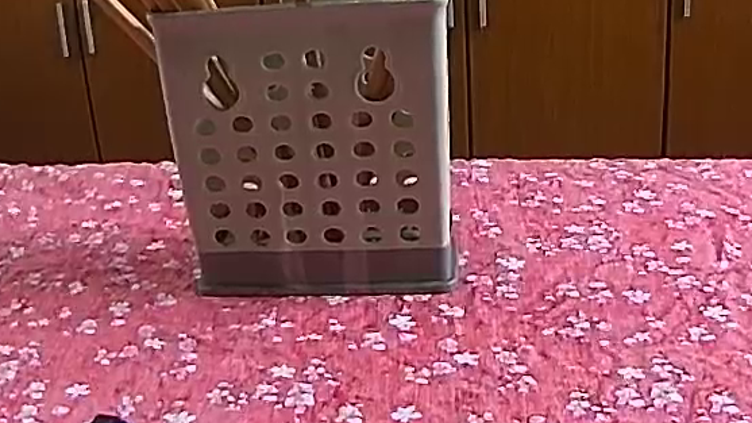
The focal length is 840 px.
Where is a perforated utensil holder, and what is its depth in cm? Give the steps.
Position in the image: (307, 114)
Edge pixels: (172, 142), (449, 131)
Size in pixels = sqrt((449 - 172)^2 + (142 - 131)^2) = 277 px
Real size ≈ 12.9 cm
Depth = focal length * real size / size in pixels = 840 * 12.9 / 277 = 39.1 cm
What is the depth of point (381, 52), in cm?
35.0
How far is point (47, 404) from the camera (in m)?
0.31
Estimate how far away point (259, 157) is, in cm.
36.9
